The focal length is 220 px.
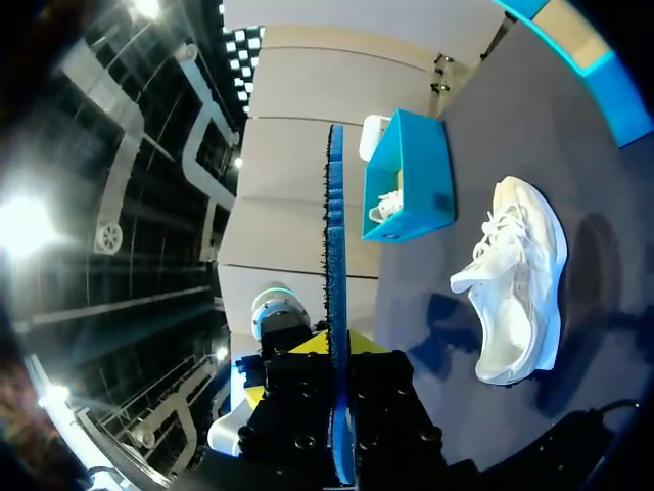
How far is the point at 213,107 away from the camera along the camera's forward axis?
12.030 feet

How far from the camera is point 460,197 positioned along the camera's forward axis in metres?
0.428

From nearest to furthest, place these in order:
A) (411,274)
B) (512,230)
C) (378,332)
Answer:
(512,230) < (411,274) < (378,332)

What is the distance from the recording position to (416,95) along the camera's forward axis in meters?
1.668

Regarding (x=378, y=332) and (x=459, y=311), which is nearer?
(x=459, y=311)

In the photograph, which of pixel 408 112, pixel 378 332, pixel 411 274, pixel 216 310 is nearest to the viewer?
pixel 408 112

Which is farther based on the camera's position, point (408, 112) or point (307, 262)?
point (307, 262)

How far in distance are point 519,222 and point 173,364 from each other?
19.943ft

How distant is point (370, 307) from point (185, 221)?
467.0cm

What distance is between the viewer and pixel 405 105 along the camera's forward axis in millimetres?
1719

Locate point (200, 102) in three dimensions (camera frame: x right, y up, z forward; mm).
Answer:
(-3170, 3367, 3198)

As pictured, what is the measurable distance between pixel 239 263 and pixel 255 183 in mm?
770

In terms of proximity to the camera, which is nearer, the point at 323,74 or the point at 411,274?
the point at 411,274

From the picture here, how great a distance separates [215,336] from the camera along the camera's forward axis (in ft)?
17.297

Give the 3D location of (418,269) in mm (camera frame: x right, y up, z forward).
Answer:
(232, -53, 617)

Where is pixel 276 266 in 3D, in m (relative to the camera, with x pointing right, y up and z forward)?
(-0.521, -0.117, 1.681)

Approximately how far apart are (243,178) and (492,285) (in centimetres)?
208.6

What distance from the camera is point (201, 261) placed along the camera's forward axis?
484.1cm

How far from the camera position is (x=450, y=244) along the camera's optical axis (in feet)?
1.527

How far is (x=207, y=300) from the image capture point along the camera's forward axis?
16.726 ft

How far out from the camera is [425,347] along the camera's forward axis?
0.509 metres

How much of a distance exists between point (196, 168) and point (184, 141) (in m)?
0.823

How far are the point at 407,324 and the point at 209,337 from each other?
251.37 inches
